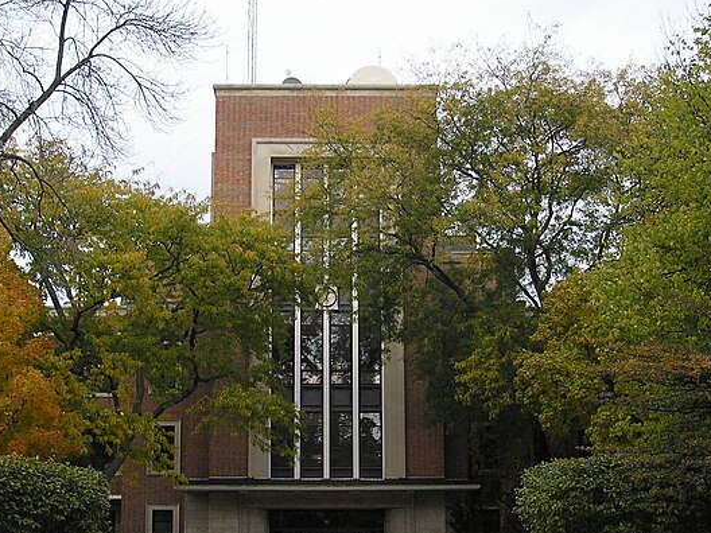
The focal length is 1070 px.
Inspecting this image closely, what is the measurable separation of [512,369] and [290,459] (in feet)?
31.6

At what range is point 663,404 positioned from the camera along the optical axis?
14.1 meters

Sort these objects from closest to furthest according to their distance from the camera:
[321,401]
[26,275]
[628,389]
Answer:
1. [628,389]
2. [26,275]
3. [321,401]

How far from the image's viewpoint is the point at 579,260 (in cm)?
3160

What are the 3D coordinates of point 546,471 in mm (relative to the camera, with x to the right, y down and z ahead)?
(2800, 3020, 15792)

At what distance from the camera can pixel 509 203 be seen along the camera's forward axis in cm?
3039

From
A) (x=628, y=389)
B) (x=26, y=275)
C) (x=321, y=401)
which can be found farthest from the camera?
(x=321, y=401)

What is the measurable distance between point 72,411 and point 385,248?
10747 mm

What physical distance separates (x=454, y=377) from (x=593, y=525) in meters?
19.6

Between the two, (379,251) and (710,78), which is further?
(379,251)

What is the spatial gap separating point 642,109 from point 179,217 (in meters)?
13.5

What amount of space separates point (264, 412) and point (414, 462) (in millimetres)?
7133

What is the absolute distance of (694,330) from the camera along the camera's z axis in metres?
16.0

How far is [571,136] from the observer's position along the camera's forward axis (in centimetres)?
3111

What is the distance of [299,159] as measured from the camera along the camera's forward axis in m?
39.5

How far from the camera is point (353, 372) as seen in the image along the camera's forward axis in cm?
3828

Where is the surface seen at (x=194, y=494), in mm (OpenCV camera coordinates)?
(-5811, 8243, 38442)

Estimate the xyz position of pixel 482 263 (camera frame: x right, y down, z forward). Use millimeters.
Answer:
(3814, -98, 32309)

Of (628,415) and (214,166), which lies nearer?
(628,415)

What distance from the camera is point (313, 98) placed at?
4030cm

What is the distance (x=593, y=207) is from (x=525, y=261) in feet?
8.15

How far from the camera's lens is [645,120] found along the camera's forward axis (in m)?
29.9

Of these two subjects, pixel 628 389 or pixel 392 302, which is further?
pixel 392 302
